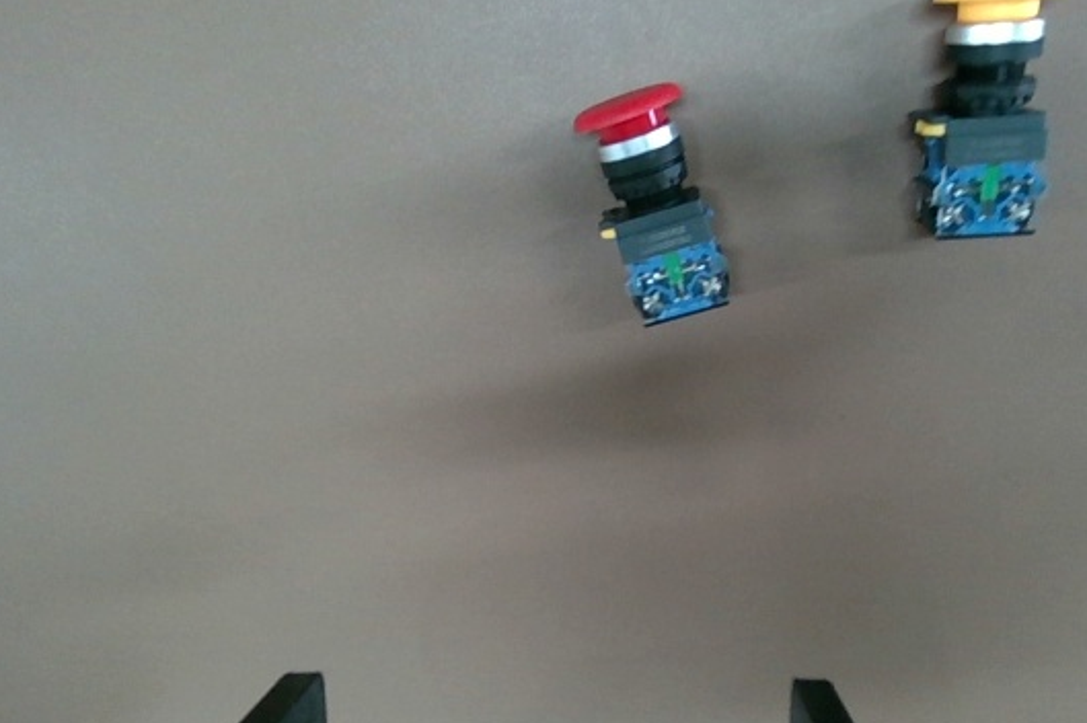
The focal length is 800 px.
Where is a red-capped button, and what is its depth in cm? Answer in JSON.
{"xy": [633, 113], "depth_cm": 25.7}
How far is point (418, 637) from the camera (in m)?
0.39
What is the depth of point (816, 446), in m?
0.33
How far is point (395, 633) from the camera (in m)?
0.39
